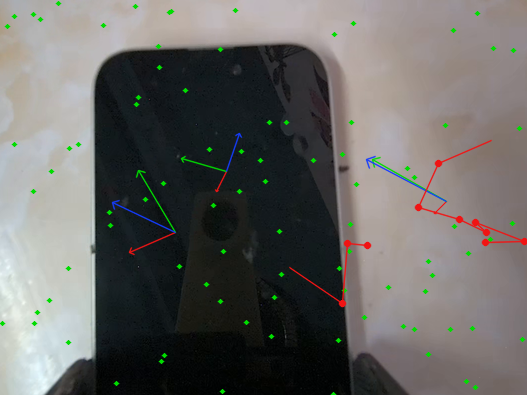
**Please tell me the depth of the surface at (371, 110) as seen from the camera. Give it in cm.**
11.1

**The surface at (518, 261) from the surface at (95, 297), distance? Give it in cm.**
12.4

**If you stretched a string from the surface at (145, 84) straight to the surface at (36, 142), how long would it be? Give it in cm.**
4.3

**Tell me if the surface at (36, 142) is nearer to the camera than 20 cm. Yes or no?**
yes

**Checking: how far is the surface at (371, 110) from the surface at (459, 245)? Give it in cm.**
4.6

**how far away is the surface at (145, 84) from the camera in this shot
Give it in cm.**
9.6

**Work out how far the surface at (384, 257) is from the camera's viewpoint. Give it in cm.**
10.7

